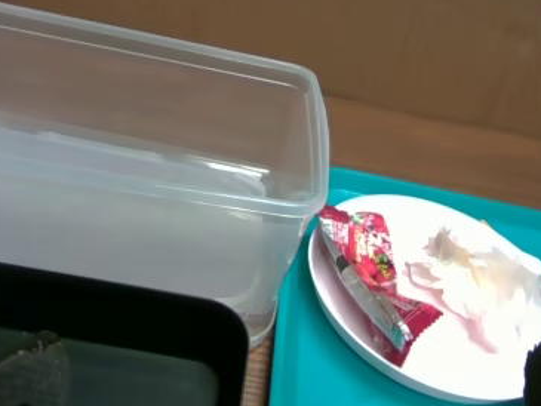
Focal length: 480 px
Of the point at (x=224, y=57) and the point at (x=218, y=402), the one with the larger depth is the point at (x=224, y=57).
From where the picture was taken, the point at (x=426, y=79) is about 59 cm away.
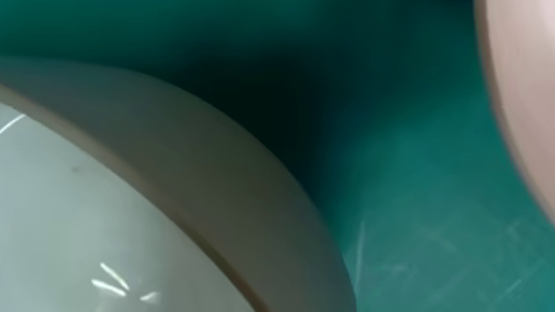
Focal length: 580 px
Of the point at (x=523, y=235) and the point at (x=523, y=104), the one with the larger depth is the point at (x=523, y=235).
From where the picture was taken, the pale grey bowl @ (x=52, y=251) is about 14 cm away.
